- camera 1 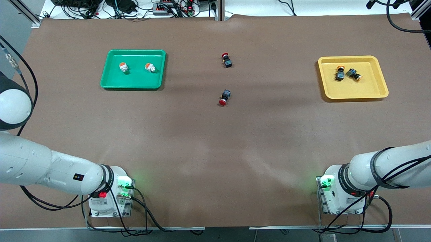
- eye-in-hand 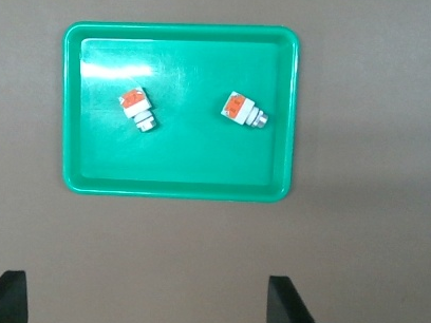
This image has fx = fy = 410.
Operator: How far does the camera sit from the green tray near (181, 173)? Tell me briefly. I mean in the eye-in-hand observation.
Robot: Its depth is about 62.8 centimetres.
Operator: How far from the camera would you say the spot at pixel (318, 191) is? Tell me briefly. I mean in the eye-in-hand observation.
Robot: About 64.4 centimetres from the camera.
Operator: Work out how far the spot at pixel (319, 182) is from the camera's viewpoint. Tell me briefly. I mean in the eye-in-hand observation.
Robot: Roughly 64.2 centimetres.
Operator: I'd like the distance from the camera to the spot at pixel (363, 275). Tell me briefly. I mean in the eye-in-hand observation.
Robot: I'd say 67.0 centimetres.
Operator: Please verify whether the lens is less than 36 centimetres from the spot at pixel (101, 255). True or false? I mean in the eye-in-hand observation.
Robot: False.
